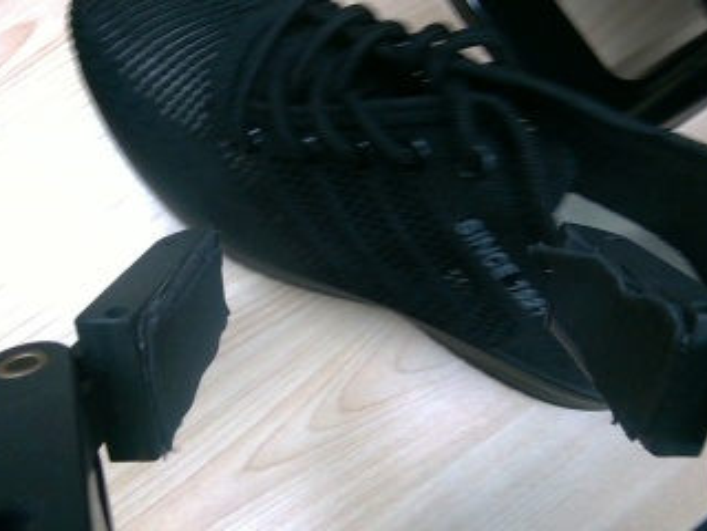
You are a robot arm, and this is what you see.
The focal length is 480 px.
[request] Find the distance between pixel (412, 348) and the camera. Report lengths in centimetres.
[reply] 21.2 centimetres.
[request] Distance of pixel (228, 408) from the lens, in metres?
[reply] 0.203 metres.
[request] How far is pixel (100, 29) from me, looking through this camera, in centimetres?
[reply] 18.8 centimetres.
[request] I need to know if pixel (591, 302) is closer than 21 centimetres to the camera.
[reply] Yep.
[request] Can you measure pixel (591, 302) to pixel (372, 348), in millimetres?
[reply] 130 millimetres.
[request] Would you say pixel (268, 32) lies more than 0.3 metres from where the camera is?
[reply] Nope.
